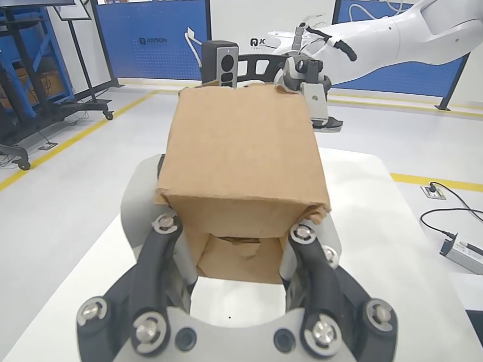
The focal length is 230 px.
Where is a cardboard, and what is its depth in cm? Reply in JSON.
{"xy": [243, 173], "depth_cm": 9.3}
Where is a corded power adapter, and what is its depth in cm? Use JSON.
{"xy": [471, 257], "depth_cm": 97.6}
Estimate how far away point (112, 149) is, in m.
1.880
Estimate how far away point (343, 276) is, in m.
0.086
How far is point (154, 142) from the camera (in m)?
1.980
